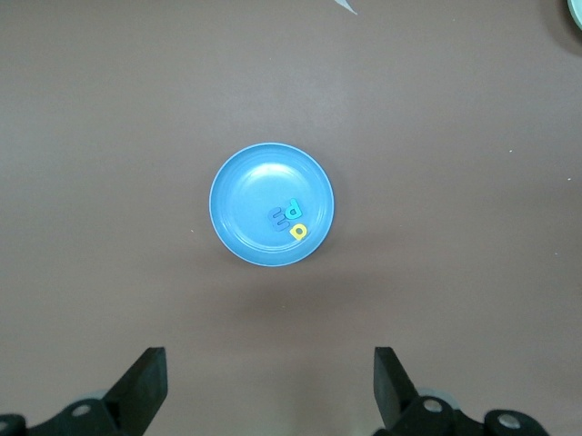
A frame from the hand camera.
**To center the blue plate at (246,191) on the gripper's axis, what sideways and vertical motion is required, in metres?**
left 0.066 metres and up 0.076 metres

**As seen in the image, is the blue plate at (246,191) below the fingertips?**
no

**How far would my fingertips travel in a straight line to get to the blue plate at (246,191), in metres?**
0.425 metres

